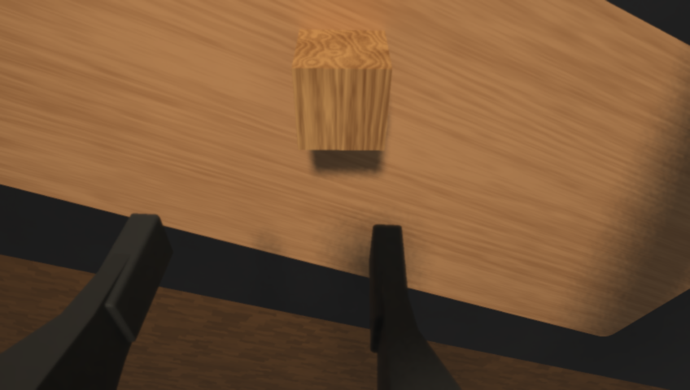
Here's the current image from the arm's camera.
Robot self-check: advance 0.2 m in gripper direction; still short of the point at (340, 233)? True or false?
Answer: False.
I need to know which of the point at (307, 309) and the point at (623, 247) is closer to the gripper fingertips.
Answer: point at (307, 309)
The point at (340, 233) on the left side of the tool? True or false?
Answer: False.
